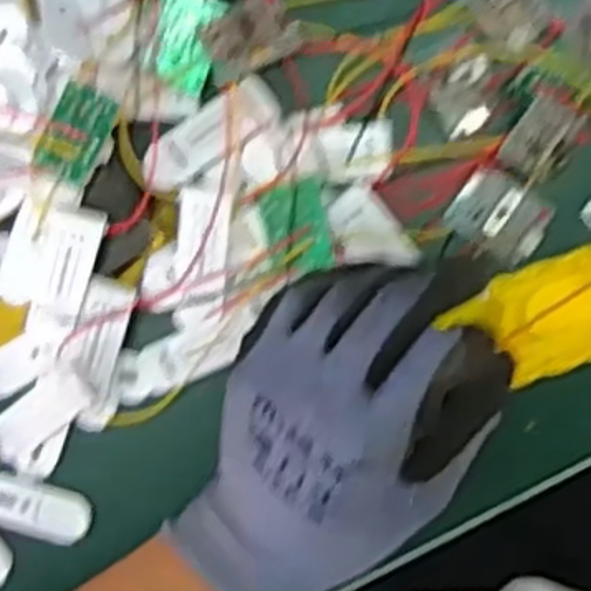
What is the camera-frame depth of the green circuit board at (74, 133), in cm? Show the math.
Edges: (98, 90), (54, 178)
Physical size parallel to the image plane: about 3.9 cm
Apparent size = sqrt((98 - 54)^2 + (178 - 90)^2) = 98 px
Focal length: about 1050 px
Distance from the camera = focal length * physical size / apparent size = 1050 * 3.9 / 98 = 41.8 cm
